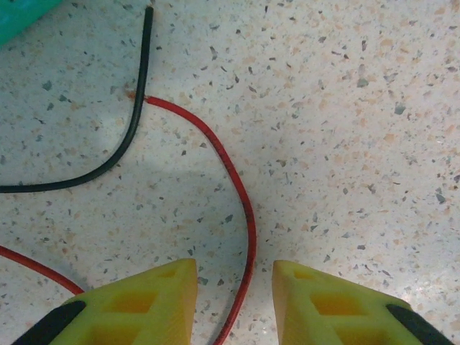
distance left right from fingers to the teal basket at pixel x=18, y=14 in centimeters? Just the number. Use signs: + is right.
-8.2
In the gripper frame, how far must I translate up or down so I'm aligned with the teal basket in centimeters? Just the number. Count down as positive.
-7.8
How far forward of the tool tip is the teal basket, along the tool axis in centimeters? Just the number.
5.2
